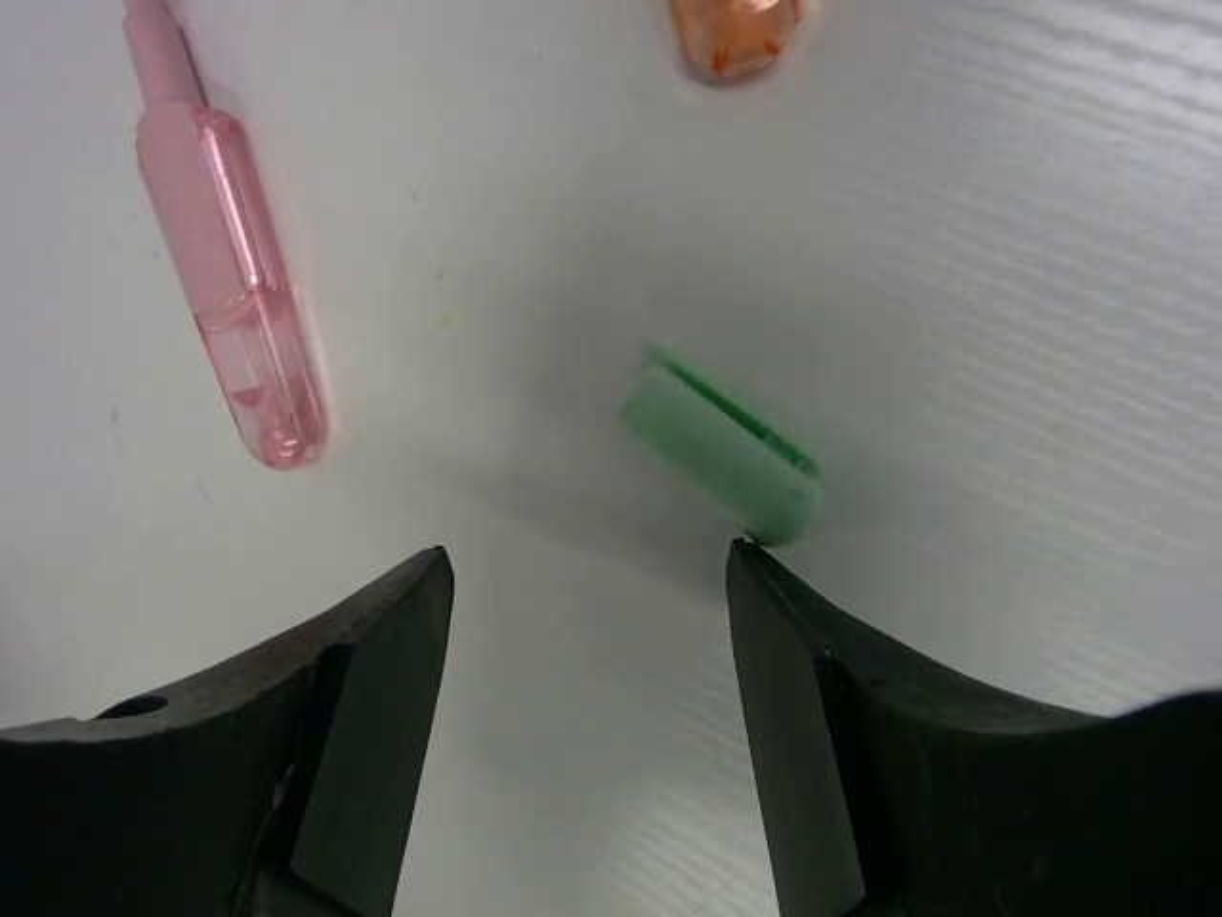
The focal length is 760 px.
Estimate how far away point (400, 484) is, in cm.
18.8
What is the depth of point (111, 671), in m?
0.258
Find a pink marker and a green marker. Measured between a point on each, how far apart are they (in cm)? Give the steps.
Pink marker: pixel (193, 148), depth ≈ 16.9 cm
Green marker: pixel (711, 438), depth ≈ 14.8 cm
Offset across the image ≈ 13.2 cm
Depth offset = 16.9 − 14.8 = 2.1 cm
Distance = √(offset across the image² + depth offset²) = √(13.2² + 2.1²) = 13.4 cm
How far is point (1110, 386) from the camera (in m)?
0.127
